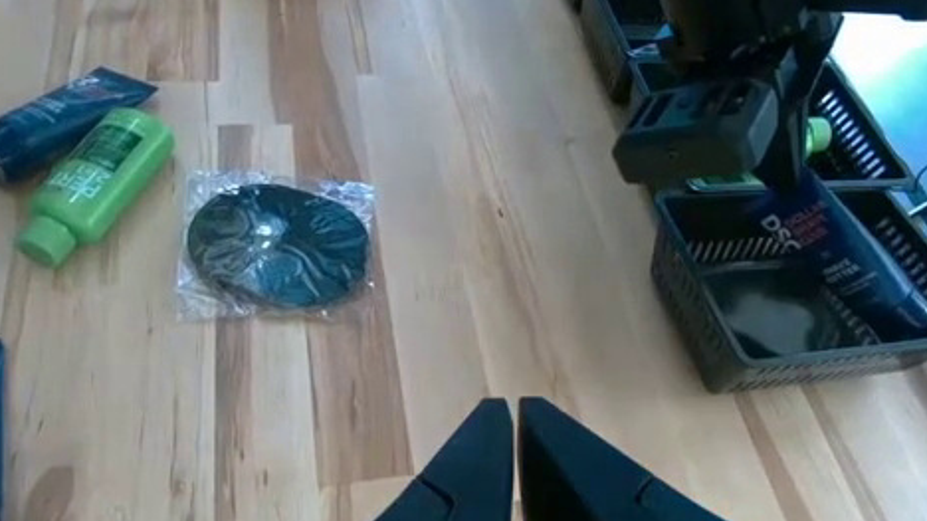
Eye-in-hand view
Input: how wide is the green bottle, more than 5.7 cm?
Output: no
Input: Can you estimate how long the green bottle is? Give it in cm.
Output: 9.9 cm end to end.
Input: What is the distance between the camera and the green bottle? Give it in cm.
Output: It's roughly 32.3 cm from the lens.
